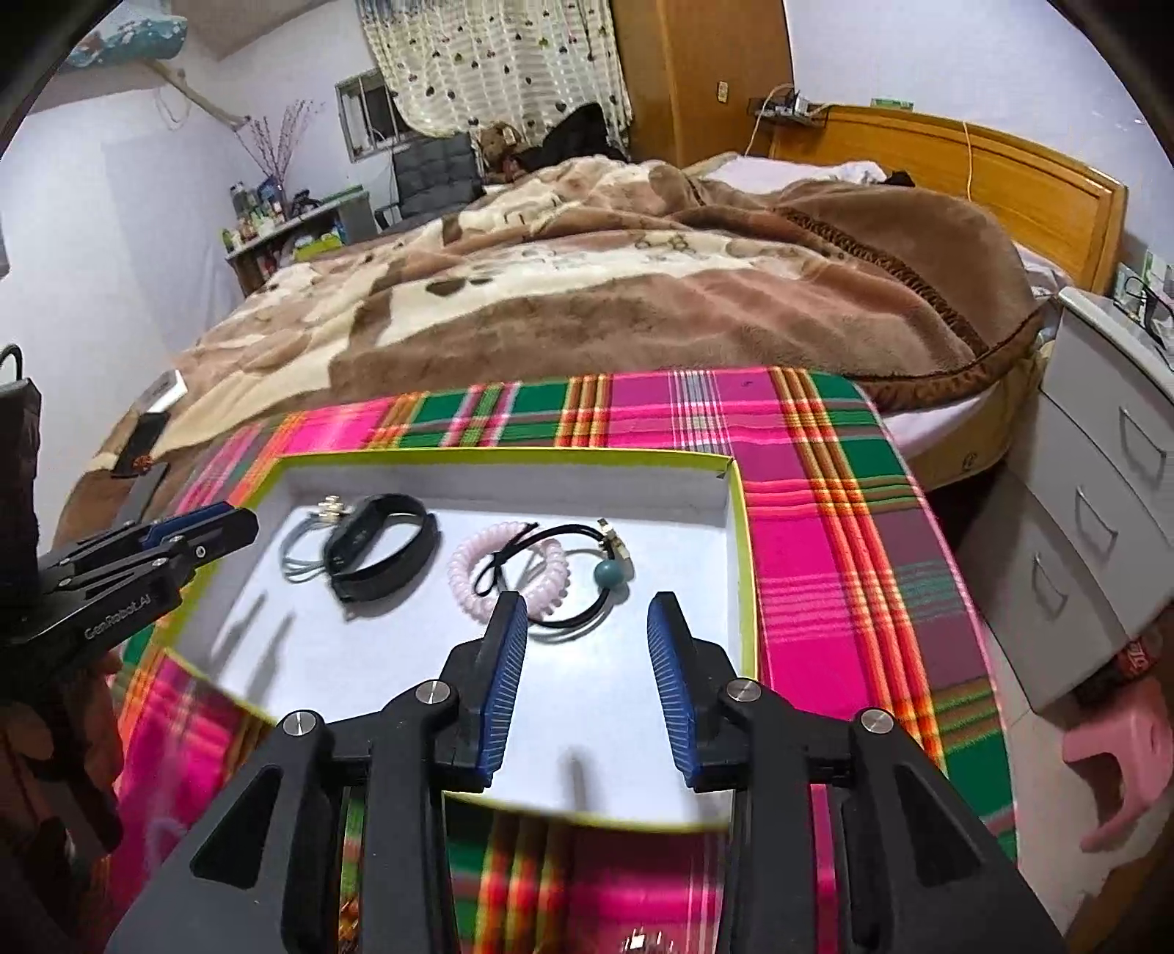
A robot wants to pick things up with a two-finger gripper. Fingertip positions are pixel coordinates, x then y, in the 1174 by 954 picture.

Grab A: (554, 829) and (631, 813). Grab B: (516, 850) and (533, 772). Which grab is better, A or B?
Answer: B

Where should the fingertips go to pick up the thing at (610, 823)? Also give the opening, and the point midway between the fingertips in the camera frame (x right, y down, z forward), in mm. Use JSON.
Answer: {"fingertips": [[586, 856], [598, 787]], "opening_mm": 26, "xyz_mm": [3, 107, 119]}

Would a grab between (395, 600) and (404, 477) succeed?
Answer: No

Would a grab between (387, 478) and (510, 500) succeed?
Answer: No

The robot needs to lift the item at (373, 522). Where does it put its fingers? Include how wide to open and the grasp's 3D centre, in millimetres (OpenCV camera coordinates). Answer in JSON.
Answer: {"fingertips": [[335, 610], [434, 507]], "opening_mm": 78, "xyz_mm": [-103, 33, 216]}

